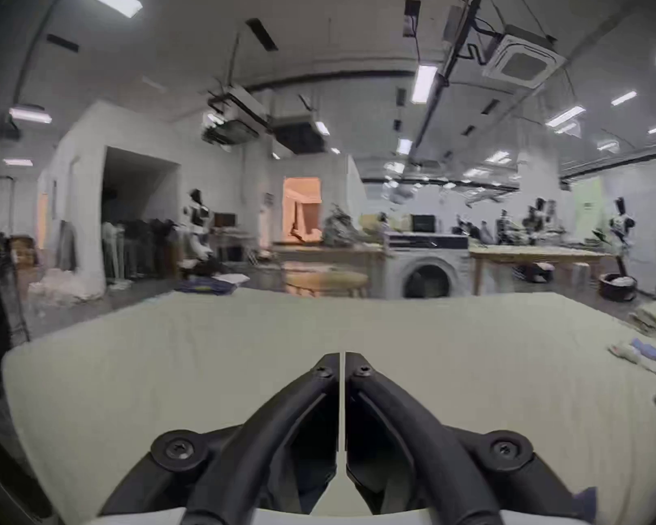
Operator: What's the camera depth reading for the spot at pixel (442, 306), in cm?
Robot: 88.2 cm
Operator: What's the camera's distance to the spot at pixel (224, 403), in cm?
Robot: 35.6 cm
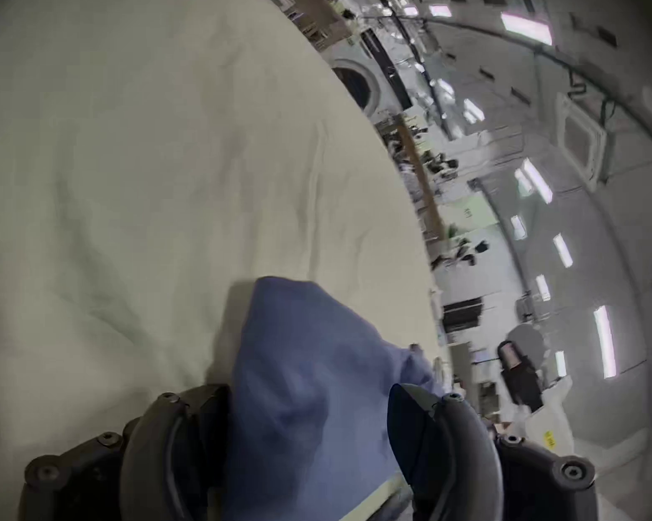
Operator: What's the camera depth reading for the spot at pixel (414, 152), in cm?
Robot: 157.5 cm
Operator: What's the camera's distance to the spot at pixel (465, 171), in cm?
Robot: 603.6 cm
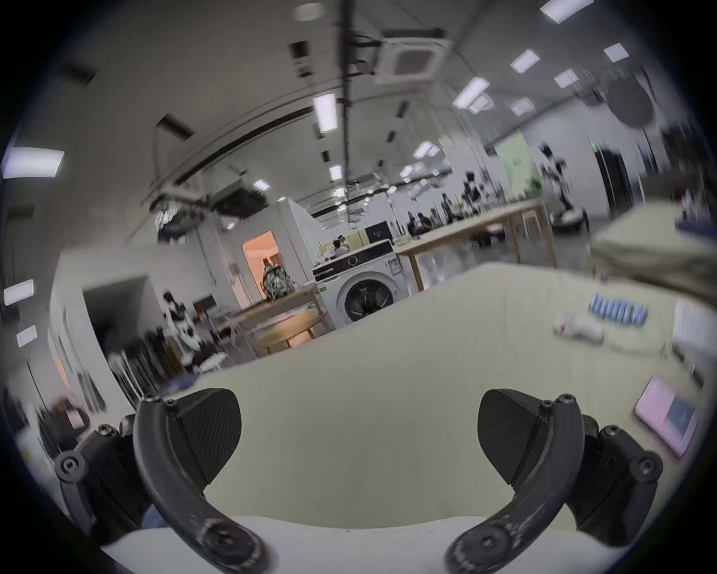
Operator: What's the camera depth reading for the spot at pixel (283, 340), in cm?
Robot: 163.1 cm
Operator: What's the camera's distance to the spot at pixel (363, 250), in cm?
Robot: 142.3 cm
